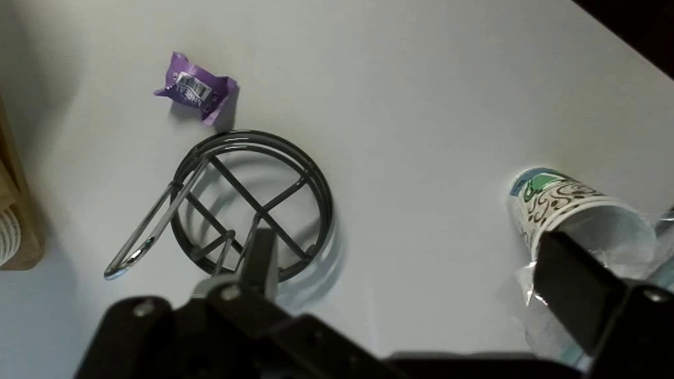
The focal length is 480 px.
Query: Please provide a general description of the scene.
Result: A pale tabletop is seen from above, with a small purple packet and a dark round wire frame with crossed bars and a silver wire loop on the left. On the right, a patterned paper cup lies on its side beside clear plastic, and part of a wooden object is visible at the left edge. Black gripper jaws extend into view from the bottom.
Query: Which is at a greater distance from the camera, the purple packet at (197, 88) or the surface at (299, 296)?
Result: The surface at (299, 296)
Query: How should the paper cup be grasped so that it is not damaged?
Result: Gently, with light pressure to avoid crushing it.
Query: What's the length of the vector from the tabletop at (416, 155) to the paper cup at (561, 202)? No need to be exact. Write numbers in words.
Result: Fourteen centimetres
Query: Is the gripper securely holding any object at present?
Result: No, its jaws are spread apart and nothing appears to be clasped between them.
